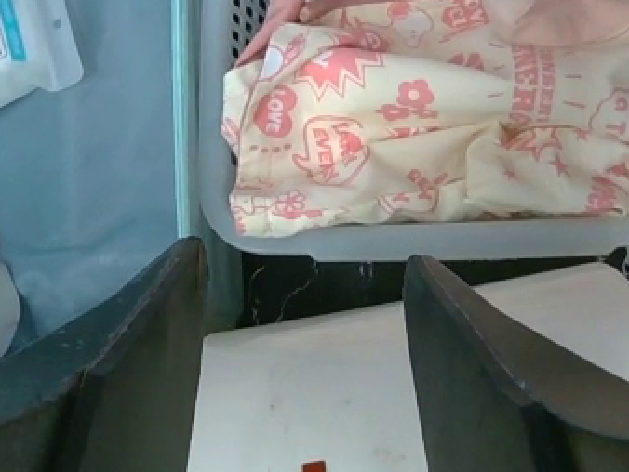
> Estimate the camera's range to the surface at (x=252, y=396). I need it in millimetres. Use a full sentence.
From the lens, the surface at (x=252, y=396) is about 242 millimetres away.
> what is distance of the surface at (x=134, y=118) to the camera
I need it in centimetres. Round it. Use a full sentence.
The distance between the lens and the surface at (x=134, y=118) is 49 centimetres.
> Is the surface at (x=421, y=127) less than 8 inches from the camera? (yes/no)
no
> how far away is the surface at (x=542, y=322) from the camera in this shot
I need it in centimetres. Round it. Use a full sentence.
The z-distance from the camera to the surface at (x=542, y=322) is 24 centimetres.
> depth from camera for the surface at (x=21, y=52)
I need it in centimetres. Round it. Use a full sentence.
The surface at (x=21, y=52) is at a depth of 48 centimetres.
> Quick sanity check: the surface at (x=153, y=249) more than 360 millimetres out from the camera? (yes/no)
yes
